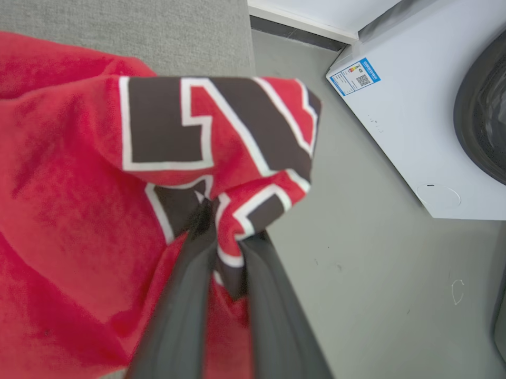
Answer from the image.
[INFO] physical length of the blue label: 11 centimetres
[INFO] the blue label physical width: 7 centimetres
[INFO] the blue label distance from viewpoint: 68 centimetres
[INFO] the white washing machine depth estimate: 72 centimetres
